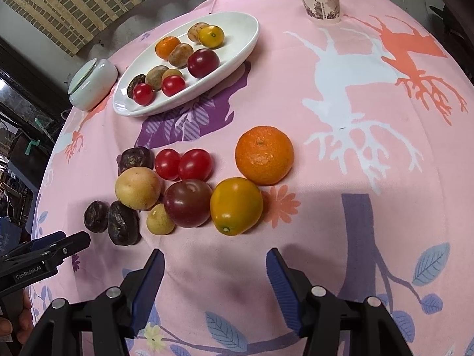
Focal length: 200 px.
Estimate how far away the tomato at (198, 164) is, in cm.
18.2
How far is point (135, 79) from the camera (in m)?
0.263
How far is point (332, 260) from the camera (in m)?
0.121
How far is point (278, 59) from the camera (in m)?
0.192
